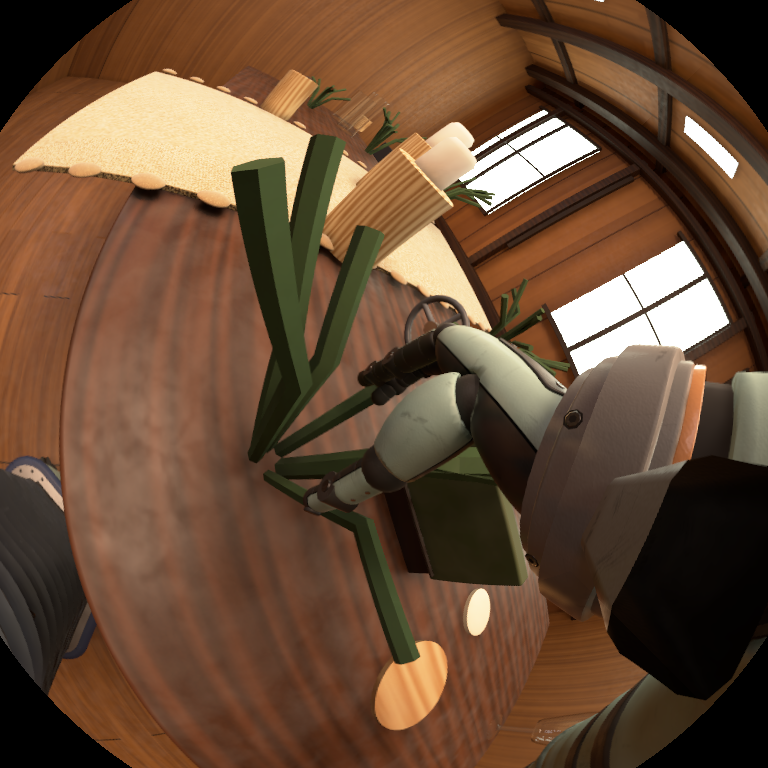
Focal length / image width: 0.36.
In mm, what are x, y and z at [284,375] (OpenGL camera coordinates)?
(-41, 3, -108)

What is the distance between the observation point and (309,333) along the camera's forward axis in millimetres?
374

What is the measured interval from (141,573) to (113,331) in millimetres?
217

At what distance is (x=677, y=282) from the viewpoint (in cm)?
128.4

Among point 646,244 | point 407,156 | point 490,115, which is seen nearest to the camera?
point 407,156

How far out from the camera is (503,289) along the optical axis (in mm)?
2517

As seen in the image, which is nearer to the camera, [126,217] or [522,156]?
[126,217]

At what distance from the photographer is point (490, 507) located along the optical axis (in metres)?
0.224

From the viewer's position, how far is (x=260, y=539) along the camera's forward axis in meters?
0.215

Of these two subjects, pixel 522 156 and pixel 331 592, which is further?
pixel 522 156

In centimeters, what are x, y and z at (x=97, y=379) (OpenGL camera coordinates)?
(-25.2, 0.4, -14.9)

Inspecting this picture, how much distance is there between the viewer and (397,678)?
21.1cm

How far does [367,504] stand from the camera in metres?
0.328

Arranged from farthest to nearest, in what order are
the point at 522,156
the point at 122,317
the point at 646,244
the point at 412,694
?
the point at 522,156
the point at 646,244
the point at 412,694
the point at 122,317

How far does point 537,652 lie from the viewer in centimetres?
48.7

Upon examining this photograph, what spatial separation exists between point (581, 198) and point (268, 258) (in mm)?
3138

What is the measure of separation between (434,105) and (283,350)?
13.942 feet

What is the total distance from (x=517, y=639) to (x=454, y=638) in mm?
352

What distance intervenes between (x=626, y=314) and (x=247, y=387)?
2670 millimetres

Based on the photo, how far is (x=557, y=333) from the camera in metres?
2.074

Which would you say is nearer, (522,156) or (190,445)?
(190,445)

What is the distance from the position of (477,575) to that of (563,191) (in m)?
3.373

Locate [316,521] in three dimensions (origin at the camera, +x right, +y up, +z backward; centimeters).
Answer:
(-7.3, -14.8, -26.7)
